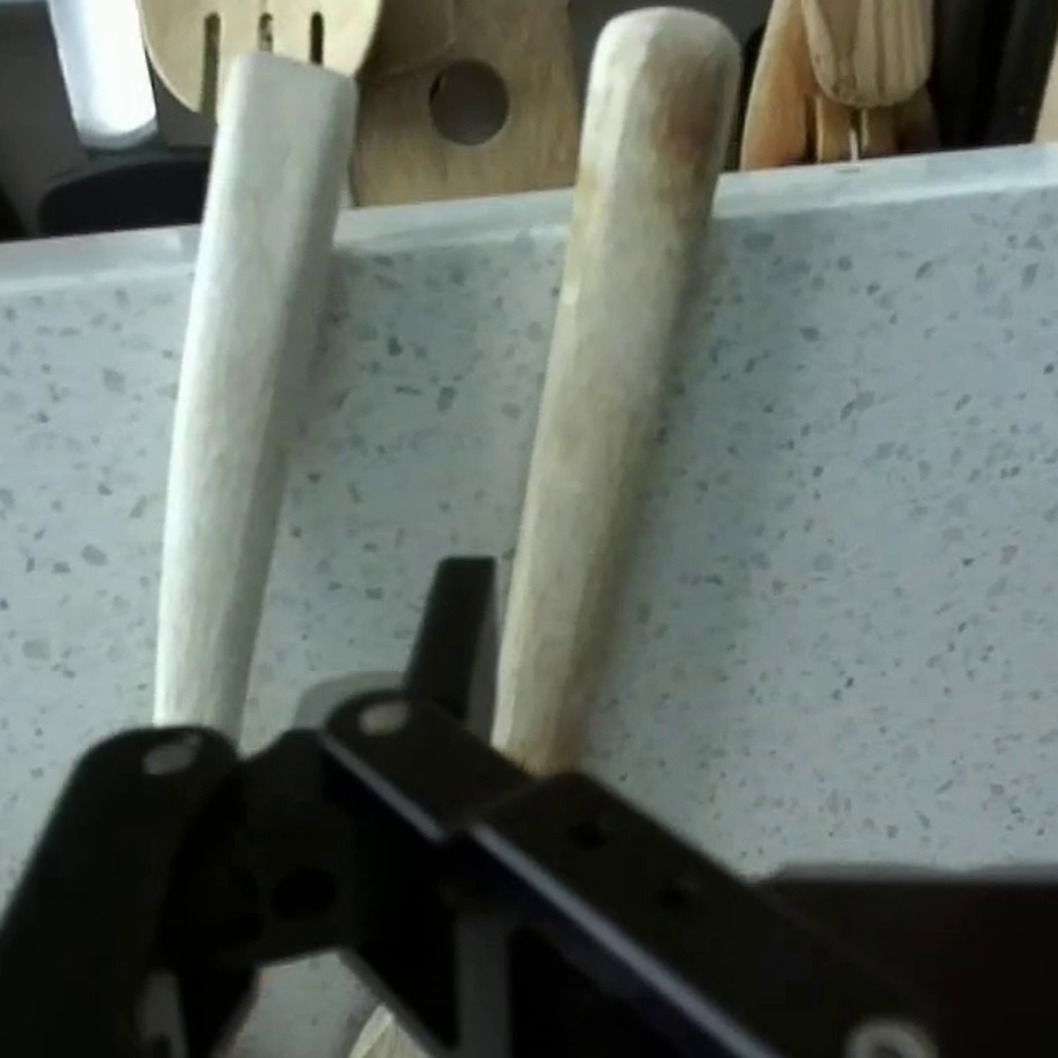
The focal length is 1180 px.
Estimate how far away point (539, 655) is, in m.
0.220
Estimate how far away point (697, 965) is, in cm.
7.7
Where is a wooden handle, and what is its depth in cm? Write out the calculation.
Position in the image: (602, 397)
Edges: (544, 379), (664, 399)
Apparent span = sqrt((664 - 544)^2 + (399 - 379)^2) = 122 px
Actual span: about 2.1 cm
Distance = focal length * actual span / apparent span = 1180 * 2.1 / 122 = 20.3 cm
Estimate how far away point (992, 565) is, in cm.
24.8
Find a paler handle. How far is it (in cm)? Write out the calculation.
Position in the image: (223, 429)
Edges: (178, 383), (304, 404)
Apparent span = sqrt((304 - 178)^2 + (404 - 383)^2) = 128 px
Actual span: about 2.0 cm
Distance = focal length * actual span / apparent span = 1180 * 2.0 / 128 = 18.4 cm
